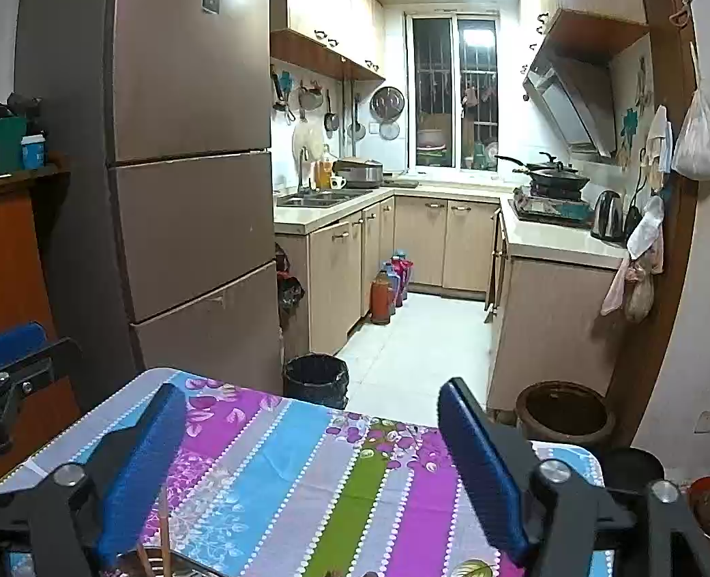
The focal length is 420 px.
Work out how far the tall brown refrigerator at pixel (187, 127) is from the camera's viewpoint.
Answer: The depth is 86.0 centimeters.
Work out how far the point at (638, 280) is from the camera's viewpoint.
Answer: The depth is 111.2 centimeters.
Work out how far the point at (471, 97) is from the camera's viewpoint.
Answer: The depth is 308.4 centimeters.
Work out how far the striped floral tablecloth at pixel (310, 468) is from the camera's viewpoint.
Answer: The depth is 50.5 centimeters.
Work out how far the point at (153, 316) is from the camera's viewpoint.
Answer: The depth is 86.1 centimeters.
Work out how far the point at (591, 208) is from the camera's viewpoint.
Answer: The depth is 180.1 centimeters.
